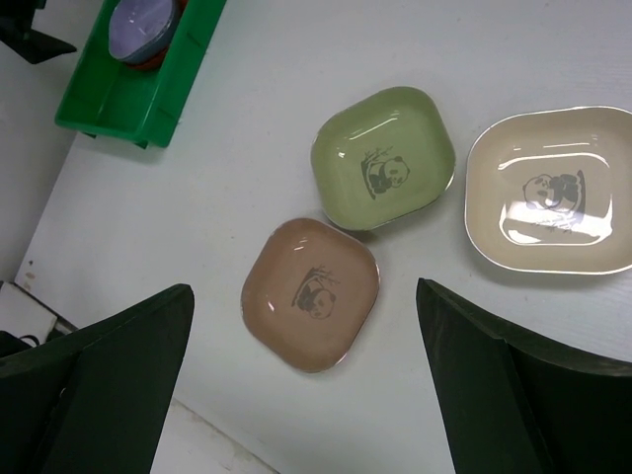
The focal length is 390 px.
[INFO] point (589,175) camera distance: 34 centimetres
[INFO] true distance point (289,105) to point (161,457): 47 centimetres
[INFO] Distance (point (388,177), point (325,184)): 7 centimetres
[INFO] camera-to-point (166,175) distance: 59 centimetres
[INFO] distance point (31,259) to point (166,175): 34 centimetres
[INFO] point (289,105) observed depth: 51 centimetres
[INFO] point (325,184) camera distance: 43 centimetres
